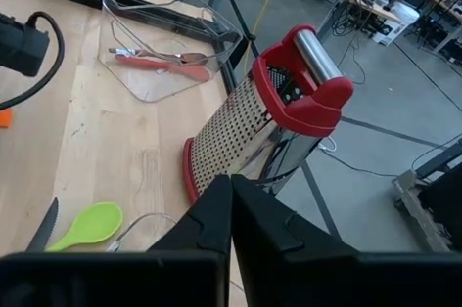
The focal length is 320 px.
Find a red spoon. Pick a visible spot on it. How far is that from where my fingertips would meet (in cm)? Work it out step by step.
Where the fingertips would meet: at (227, 187), depth ≈ 10.9 cm
Red spoon: at (194, 71), depth ≈ 66.8 cm
Ahead = object depth - fingertip depth = 66.8 - 10.9 = 55.9 cm
Right of the fingertips ≈ -1.5 cm
Down from the fingertips ≈ -14.7 cm
Distance = √(ahead² + right² + down²) = √(55.9² + (-1.5)² + (-14.7)²) = 57.8 cm
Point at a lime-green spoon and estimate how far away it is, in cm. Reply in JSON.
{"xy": [96, 224], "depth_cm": 36.1}
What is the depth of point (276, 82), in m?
0.393
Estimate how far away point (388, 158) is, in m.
2.685
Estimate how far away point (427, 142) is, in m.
3.237
